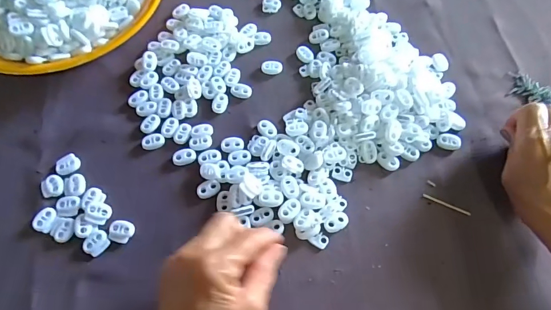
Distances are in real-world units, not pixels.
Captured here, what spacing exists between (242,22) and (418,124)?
0.232 metres

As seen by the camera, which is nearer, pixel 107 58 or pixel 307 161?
pixel 307 161

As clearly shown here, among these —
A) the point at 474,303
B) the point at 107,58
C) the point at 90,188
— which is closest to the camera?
the point at 474,303

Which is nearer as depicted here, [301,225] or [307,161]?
[301,225]

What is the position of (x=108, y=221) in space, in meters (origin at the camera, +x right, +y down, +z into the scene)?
(-0.152, 0.060, 0.351)

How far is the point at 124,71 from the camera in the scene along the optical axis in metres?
0.423

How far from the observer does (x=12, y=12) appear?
0.405m

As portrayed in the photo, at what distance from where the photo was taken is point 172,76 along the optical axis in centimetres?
41.9

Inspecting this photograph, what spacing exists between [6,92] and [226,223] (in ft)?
0.929

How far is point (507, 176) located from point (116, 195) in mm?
354

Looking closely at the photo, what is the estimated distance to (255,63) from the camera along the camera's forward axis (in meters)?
0.428

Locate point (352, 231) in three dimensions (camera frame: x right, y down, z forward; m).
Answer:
(0.069, 0.068, 0.344)

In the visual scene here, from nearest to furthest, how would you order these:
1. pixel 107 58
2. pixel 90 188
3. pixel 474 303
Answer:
pixel 474 303 → pixel 90 188 → pixel 107 58

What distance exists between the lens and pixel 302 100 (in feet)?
1.328

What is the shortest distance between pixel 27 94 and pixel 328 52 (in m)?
0.321

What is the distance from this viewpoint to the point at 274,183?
359 mm

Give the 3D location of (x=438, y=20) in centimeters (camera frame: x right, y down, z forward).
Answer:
(19.1, -15.7, 45.0)

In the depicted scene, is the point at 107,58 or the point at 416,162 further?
the point at 107,58

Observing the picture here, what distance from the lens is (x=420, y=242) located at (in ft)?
1.115

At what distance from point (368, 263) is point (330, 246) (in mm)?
35

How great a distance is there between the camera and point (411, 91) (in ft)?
1.258

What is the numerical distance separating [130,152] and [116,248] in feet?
0.311

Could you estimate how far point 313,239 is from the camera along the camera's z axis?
13.33 inches
